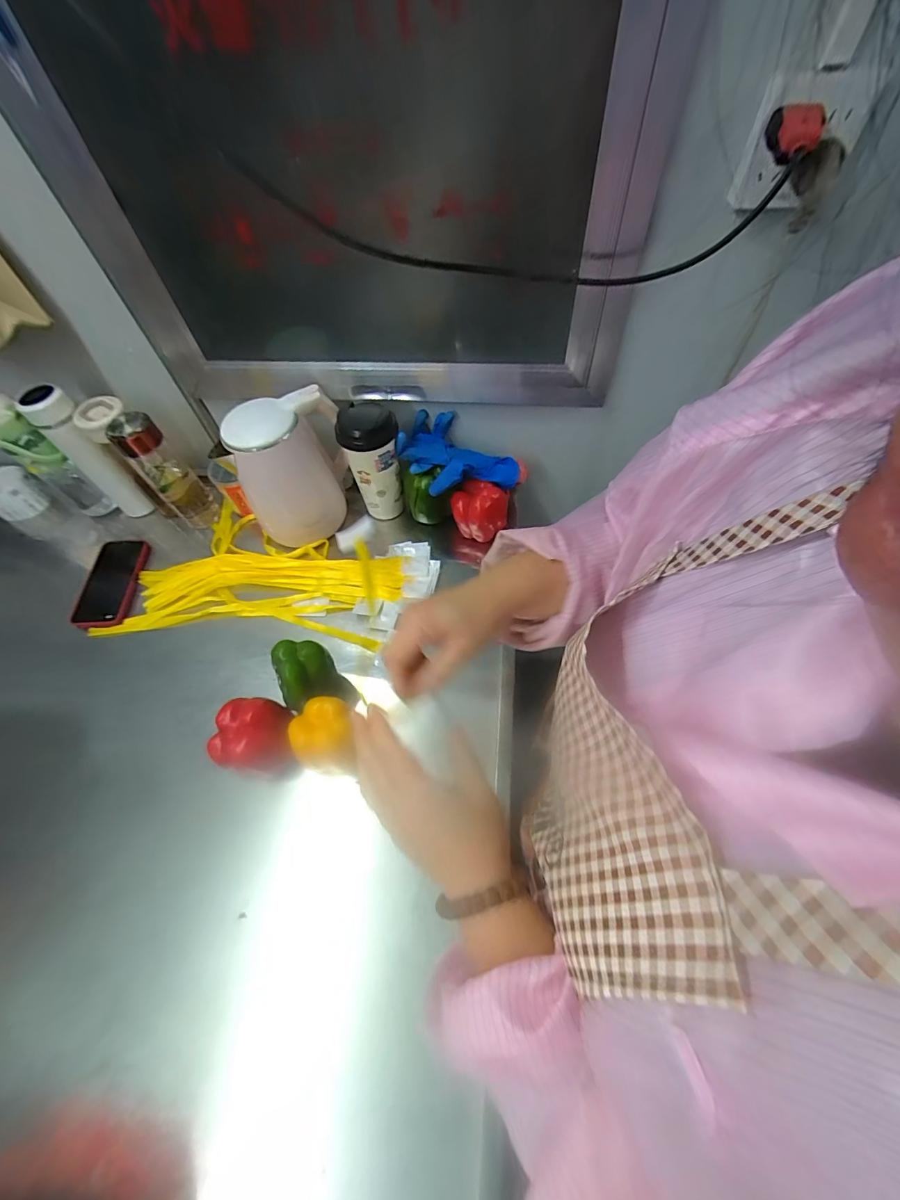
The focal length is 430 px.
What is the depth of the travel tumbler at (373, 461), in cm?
69.5
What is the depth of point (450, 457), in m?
0.64
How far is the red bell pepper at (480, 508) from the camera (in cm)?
68.5
